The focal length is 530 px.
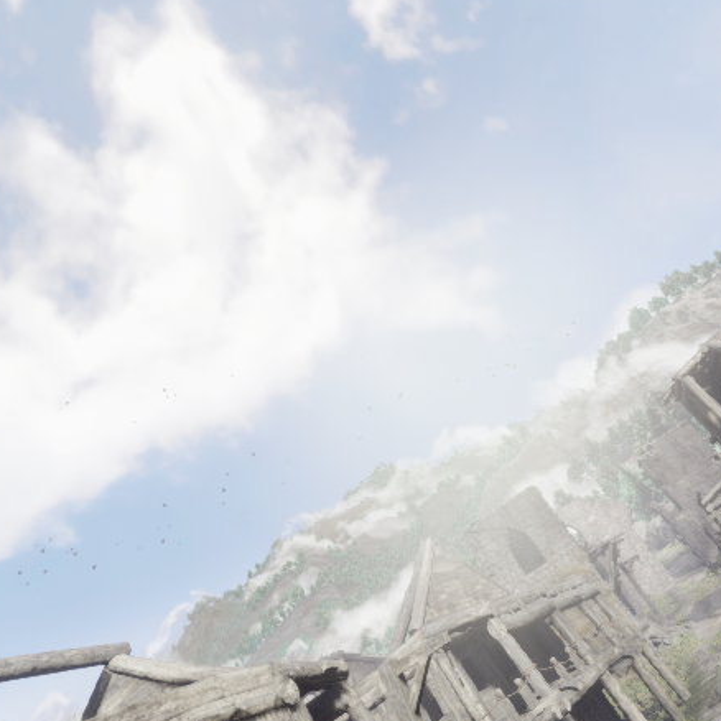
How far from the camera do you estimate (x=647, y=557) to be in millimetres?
52700

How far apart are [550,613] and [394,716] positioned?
620cm

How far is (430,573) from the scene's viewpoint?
19996mm

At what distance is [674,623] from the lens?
38920 millimetres

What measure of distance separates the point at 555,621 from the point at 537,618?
1.66 metres

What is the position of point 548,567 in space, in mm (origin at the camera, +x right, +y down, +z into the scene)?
(11705, 12757, 34273)

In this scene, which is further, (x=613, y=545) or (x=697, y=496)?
(x=697, y=496)

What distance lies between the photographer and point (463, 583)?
2147 centimetres

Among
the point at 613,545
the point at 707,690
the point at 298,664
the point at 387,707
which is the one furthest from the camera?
the point at 613,545

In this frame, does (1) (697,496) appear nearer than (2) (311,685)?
No

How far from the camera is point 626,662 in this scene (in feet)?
64.2

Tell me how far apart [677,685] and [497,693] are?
549 inches

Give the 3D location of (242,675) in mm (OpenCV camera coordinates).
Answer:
(-2301, 6047, 10593)

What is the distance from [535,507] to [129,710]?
3139cm

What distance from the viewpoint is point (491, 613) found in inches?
629

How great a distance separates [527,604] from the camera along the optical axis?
18.4 meters

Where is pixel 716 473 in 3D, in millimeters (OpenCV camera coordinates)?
(33941, 10539, 52169)

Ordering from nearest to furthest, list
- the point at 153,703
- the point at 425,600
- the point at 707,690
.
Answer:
the point at 153,703, the point at 425,600, the point at 707,690

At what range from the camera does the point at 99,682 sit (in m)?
13.5

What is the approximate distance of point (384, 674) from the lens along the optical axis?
33.4 ft

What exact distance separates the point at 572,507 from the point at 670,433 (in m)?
12.4

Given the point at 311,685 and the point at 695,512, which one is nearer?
the point at 311,685

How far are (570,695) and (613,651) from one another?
4437 millimetres
